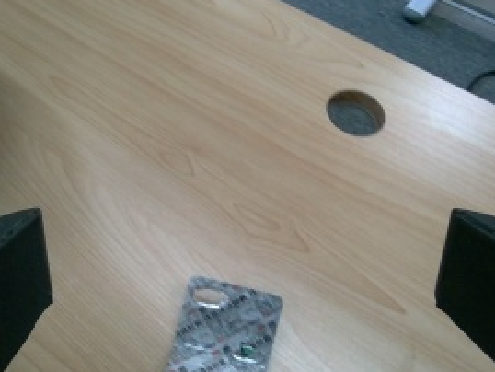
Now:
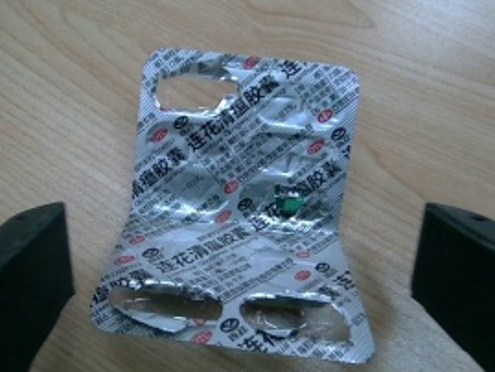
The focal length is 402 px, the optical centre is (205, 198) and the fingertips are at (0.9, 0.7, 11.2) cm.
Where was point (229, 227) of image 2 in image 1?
[217, 358]
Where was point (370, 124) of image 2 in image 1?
[296, 310]
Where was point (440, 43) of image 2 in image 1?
[341, 265]
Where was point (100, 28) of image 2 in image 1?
[167, 236]
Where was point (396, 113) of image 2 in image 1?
[310, 306]
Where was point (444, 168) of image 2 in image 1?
[326, 338]
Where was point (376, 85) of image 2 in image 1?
[302, 288]
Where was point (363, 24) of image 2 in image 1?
[303, 248]
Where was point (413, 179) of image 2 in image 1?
[310, 342]
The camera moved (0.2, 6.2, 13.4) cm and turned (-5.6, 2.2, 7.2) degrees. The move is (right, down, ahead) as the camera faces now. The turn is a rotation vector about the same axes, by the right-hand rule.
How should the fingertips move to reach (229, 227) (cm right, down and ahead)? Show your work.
Match in image 1: (217, 358)
Lens distortion: small
Corrected for the turn = (217, 358) rotated by (5.6, -2.2, -7.2) degrees = (218, 312)
Disparity in y = 312 − 227 = 85 px
Pixels from centre = 312 − 198 = 114 px
Depth = (focal length × move down − pixels from centre × move ahead) / disparity = (402 × 6.2 − 114 × 13.4) / 85 = (2492.4 − 1527.6) / 85 = 964.8 / 85 = 11.4 cm
Right of the camera = (x − centre x) × depth / focal length = (229 − 205) × 11.4 / 402 = 0.7 cm
Down from the camera = (y − centre y) × depth / focal length = (227 − 198) × 11.4 / 402 = 0.8 cm
Offset = (right, down, depth) − fingertips = (0.7, 0.8, 11.4) − (0.9, 0.7, 11.2) = (-0.2, 0.1, 0.2) cm
Between the fingers? yes
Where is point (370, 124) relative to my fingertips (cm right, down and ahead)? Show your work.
Match in image 1: (296, 310)
Lens distortion: small
Corrected for the turn = (296, 310) rotated by (5.6, -2.2, -7.2) degrees = (289, 257)
Disparity in y = 257 − 124 = 133 px
Pixels from centre = 257 − 198 = 59 px
Depth = (focal length × move down − pixels from centre × move ahead) / disparity = (402 × 6.2 − 59 × 13.4) / 133 = (2492.4 − 790.6) / 133 = 1701.8 / 133 = 12.8 cm
Right of the camera = (x − centre x) × depth / focal length = (370 − 205) × 12.8 / 402 = 5.3 cm
Down from the camera = (y − centre y) × depth / focal length = (124 − 198) × 12.8 / 402 = -2.4 cm
Offset = (right, down, depth) − fingertips = (5.3, -2.4, 12.8) − (0.9, 0.7, 11.2) = (4.4, -3.1, 1.6) cm
Between the fingers? no
